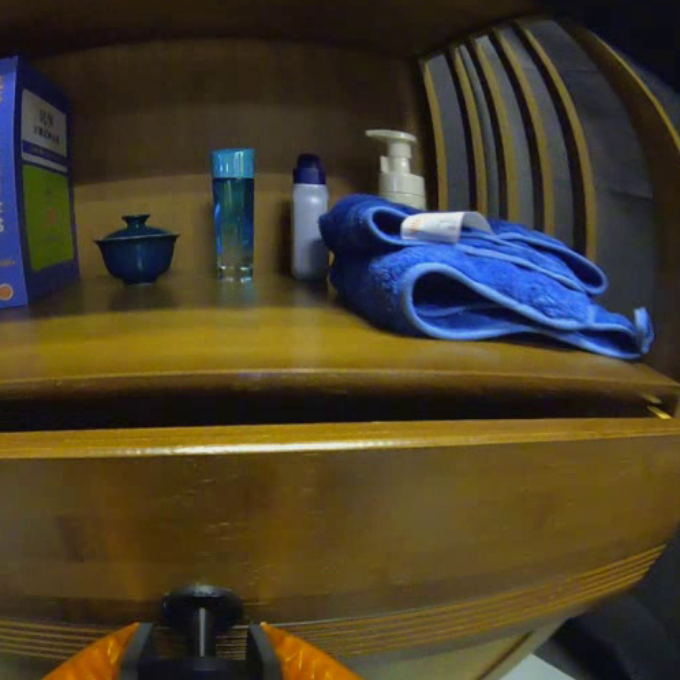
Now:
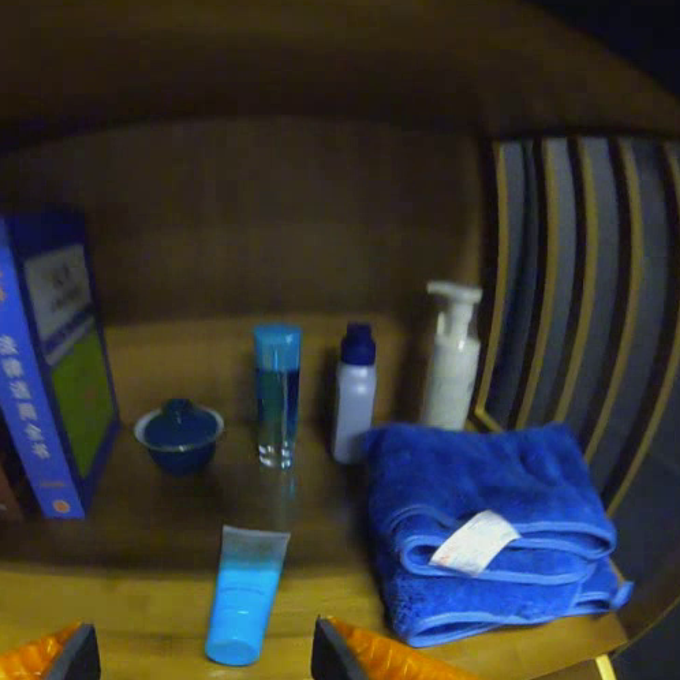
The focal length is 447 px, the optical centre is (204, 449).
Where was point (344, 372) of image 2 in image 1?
[298, 190]
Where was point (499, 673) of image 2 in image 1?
[545, 367]
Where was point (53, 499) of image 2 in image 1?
out of view
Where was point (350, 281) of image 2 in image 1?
[302, 150]
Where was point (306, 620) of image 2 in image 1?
[270, 326]
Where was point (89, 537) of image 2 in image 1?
[26, 314]
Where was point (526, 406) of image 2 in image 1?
hidden
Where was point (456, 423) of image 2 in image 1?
hidden
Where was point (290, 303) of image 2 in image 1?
hidden
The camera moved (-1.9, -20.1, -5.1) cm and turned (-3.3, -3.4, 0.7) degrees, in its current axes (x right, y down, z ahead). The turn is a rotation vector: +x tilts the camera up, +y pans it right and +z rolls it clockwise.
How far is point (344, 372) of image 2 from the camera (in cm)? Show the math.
In image 1: (298, 190)
Lens distortion: too large to triangulate
Depth by eye ≈ 35.3 cm
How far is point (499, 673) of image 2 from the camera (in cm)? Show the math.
In image 1: (545, 367)
Lens distortion: too large to triangulate
Depth by eye ≈ 18.7 cm
